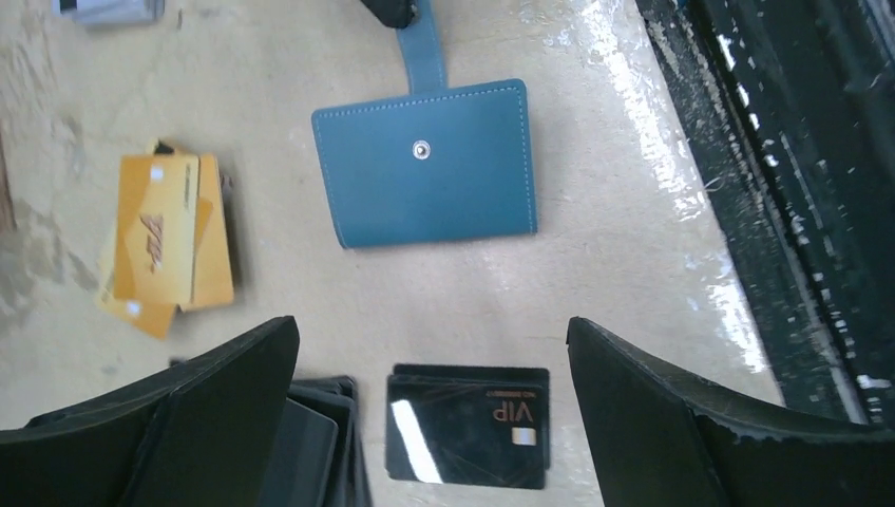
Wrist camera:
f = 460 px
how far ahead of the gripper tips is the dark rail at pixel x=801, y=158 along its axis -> It's 0.095 metres.
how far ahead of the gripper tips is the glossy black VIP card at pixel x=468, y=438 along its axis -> It's 0.008 metres.
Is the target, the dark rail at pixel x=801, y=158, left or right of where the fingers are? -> The answer is right.
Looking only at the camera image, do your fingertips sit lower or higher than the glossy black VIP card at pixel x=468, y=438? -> The fingertips are higher in the camera image.
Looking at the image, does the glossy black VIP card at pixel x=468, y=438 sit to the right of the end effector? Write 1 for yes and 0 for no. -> 1
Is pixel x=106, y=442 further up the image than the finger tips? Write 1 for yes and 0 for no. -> 0.
